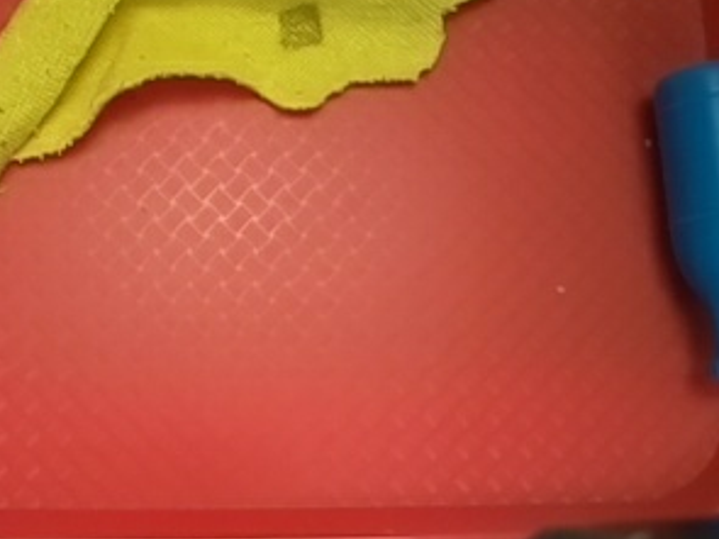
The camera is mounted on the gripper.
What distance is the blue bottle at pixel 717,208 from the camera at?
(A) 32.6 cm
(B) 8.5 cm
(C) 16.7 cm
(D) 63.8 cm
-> (A)
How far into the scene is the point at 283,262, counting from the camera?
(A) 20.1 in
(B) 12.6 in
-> (B)
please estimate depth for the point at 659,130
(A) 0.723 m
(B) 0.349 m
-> (B)
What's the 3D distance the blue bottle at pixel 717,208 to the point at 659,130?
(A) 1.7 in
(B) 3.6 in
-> (A)
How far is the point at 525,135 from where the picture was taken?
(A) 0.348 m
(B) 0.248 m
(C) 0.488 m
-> (A)
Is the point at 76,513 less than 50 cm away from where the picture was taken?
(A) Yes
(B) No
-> (A)
